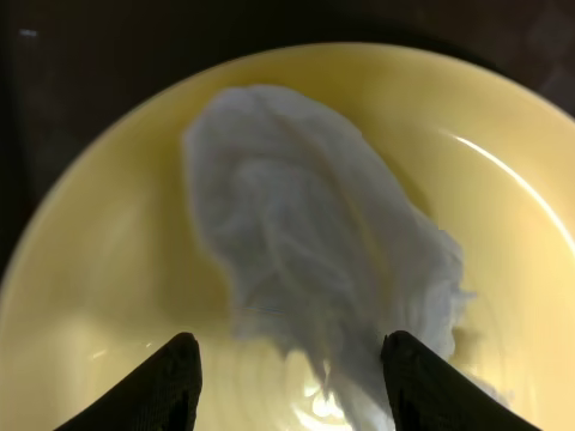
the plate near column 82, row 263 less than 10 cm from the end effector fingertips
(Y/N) Y
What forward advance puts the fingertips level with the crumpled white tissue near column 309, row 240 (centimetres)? 1.7
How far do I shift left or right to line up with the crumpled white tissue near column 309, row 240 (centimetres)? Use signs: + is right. +0.6
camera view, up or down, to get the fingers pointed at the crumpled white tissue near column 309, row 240 up
